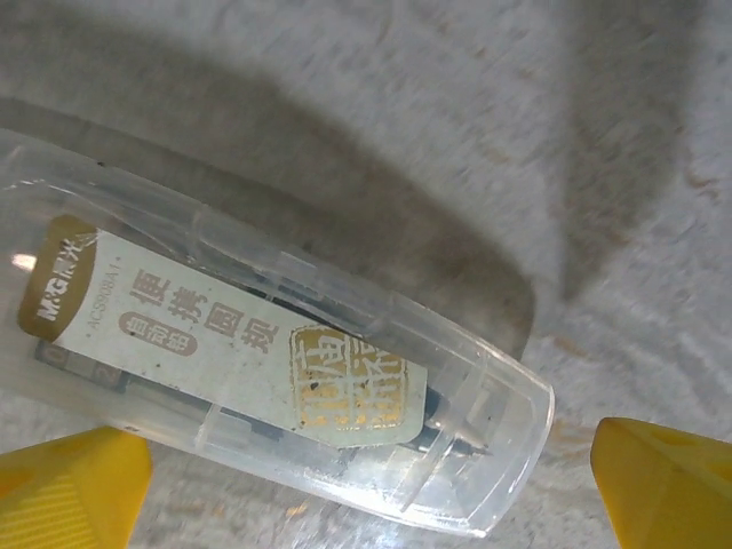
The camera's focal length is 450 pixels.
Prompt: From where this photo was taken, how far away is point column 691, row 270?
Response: approximately 105 millimeters

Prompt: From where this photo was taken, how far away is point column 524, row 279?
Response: approximately 101 millimeters

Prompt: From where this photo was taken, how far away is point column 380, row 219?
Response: approximately 94 millimeters

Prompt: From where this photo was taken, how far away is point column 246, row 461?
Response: approximately 85 millimeters

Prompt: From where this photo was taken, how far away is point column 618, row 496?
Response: approximately 87 millimeters

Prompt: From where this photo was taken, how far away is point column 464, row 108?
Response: approximately 89 millimeters

